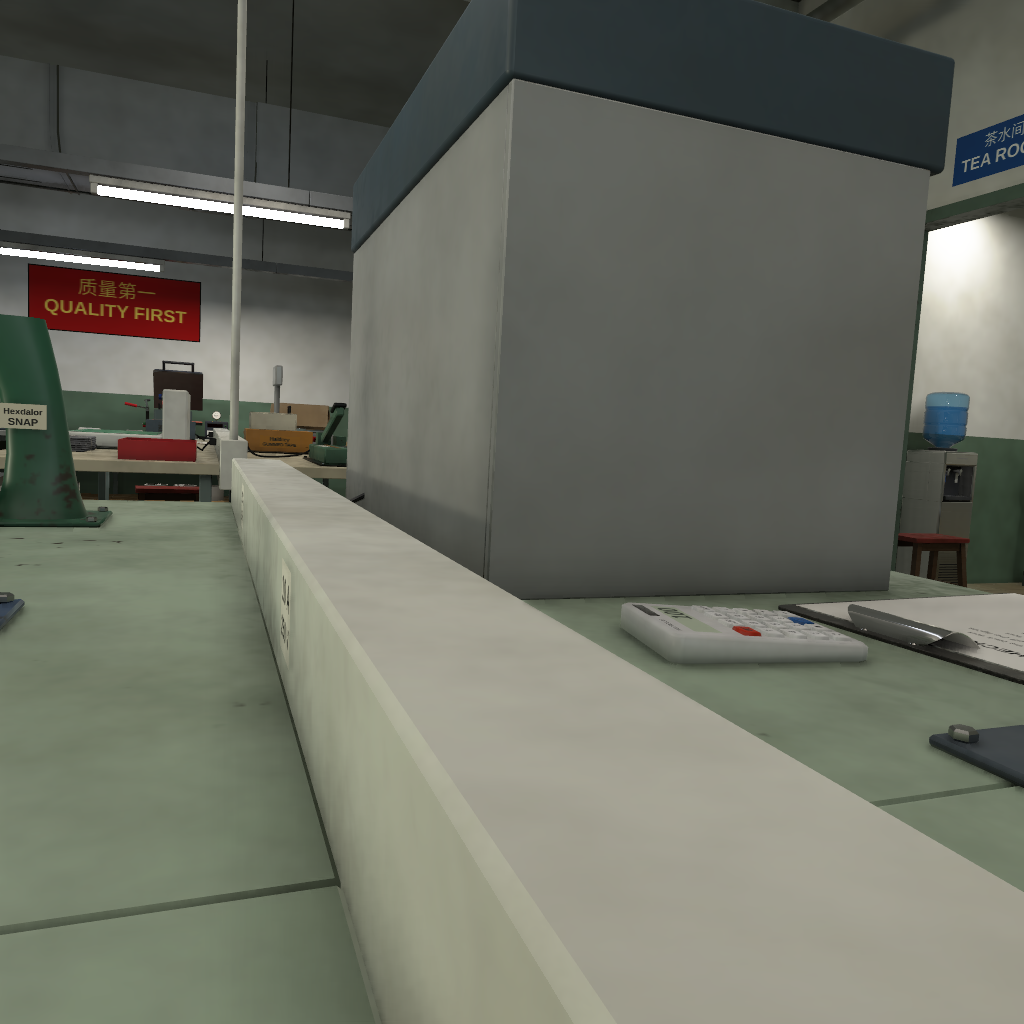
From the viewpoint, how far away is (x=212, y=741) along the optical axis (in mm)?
354

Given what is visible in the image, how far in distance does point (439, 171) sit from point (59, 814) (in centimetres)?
72.3

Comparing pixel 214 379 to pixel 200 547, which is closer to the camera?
pixel 200 547

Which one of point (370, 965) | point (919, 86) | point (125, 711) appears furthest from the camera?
point (919, 86)

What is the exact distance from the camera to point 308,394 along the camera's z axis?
7484mm

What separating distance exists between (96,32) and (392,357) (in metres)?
6.307

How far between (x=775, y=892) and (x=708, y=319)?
2.162 feet

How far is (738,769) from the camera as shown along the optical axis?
0.544ft

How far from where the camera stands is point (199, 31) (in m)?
5.614

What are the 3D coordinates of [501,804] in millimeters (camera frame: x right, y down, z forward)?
(-2, 52, 144)

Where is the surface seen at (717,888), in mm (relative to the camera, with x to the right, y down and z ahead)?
(31, 56, 121)

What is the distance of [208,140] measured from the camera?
520.6 cm

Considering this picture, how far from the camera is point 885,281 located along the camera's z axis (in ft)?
2.587

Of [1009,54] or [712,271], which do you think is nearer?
[712,271]

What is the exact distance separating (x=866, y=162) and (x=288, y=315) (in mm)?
7144

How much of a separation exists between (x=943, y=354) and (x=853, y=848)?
21.264 feet

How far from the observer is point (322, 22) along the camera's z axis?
5395mm

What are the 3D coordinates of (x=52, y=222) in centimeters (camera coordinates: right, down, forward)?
(-376.4, -237.2, 662.2)

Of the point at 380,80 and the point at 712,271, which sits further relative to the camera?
the point at 380,80

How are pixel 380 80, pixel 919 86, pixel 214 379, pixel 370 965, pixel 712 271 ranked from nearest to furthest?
pixel 370 965 → pixel 712 271 → pixel 919 86 → pixel 380 80 → pixel 214 379

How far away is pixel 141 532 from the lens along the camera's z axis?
96.5 centimetres

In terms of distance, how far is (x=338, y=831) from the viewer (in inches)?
10.21

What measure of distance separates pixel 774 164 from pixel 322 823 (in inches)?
26.92
